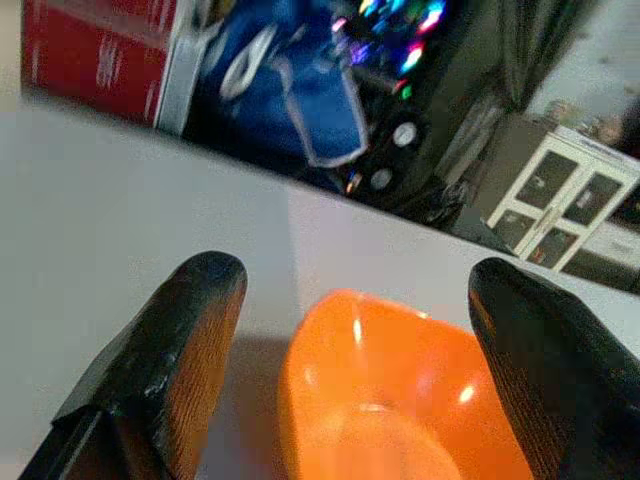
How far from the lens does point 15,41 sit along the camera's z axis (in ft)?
1.338

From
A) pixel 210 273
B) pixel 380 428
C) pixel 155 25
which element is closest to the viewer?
pixel 210 273

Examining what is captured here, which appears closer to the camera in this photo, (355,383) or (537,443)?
(537,443)

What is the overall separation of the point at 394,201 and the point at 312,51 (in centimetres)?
41.9

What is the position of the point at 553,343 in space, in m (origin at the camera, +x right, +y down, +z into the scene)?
(0.039, 0.018, 0.069)

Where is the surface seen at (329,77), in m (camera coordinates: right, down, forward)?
(0.009, -0.237, 0.593)

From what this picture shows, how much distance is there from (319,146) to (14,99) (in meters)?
0.368

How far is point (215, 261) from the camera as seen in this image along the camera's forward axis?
0.299 feet

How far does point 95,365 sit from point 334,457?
0.190m

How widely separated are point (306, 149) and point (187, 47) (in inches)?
8.18

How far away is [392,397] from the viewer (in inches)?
10.34

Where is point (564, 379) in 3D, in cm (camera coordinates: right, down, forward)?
(3.9, 2.3, 6.5)

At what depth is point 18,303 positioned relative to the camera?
0.767 feet

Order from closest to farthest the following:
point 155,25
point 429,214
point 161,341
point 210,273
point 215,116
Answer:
point 161,341
point 210,273
point 155,25
point 215,116
point 429,214

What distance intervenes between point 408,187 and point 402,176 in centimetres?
2.8

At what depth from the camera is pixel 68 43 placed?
423 millimetres

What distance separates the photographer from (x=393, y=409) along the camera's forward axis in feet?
0.852

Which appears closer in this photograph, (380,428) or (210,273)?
(210,273)

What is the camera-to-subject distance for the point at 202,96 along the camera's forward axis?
52.2 cm

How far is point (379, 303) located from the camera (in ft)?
0.845

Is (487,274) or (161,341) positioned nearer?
(161,341)

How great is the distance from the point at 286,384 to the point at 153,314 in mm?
138

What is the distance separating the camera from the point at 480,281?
0.098m
